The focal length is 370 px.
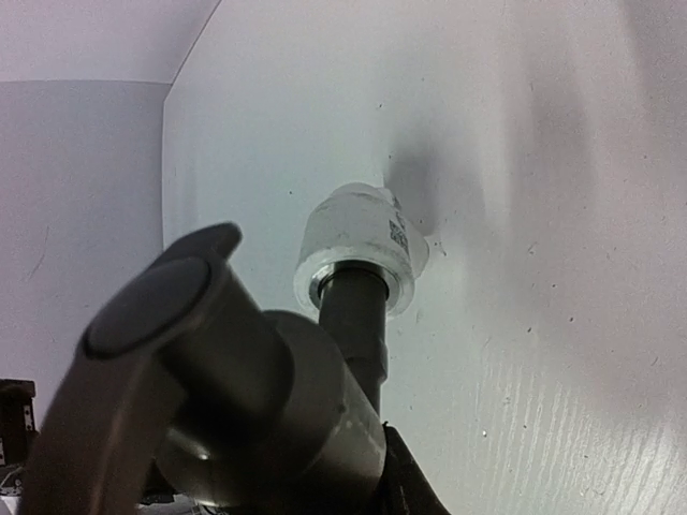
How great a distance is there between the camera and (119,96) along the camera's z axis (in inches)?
25.91

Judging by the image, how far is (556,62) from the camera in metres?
0.099

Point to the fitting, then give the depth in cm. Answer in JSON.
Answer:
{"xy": [359, 251], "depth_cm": 10.6}

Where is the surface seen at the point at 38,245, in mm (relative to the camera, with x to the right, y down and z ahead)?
(-599, -26, 578)

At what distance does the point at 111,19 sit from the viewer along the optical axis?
43.4 cm

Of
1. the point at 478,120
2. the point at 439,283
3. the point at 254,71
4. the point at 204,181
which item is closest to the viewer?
the point at 478,120

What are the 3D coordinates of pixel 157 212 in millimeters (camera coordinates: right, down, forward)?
(-377, -96, 716)

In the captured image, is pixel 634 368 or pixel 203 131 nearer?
pixel 634 368

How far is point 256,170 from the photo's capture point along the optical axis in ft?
0.983

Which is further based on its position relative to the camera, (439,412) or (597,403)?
(439,412)

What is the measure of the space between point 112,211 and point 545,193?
0.771 meters

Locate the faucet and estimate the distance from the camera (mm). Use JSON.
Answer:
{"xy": [267, 398], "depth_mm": 46}

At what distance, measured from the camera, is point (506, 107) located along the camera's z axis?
119 mm

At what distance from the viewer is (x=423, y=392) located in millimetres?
163

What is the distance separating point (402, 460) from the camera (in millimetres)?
77

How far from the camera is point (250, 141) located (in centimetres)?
30.6

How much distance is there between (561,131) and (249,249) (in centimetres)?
26.6

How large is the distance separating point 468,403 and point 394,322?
0.178 feet

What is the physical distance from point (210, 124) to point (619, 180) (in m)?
0.419
